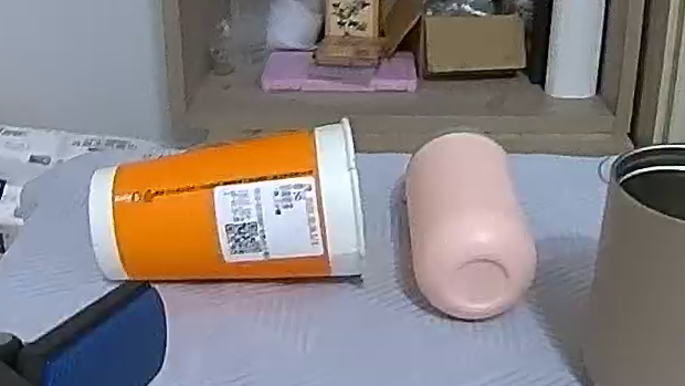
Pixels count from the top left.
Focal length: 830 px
If things can only be pushed leftward in the camera's view, which of the pink cup at 474,260 or the orange cup at 253,209 should be pushed to widen the gap between them? The orange cup
Which way in the image should the pink cup at 474,260 be dragged so it ends up nearer the orange cup at 253,209, right or left? Left
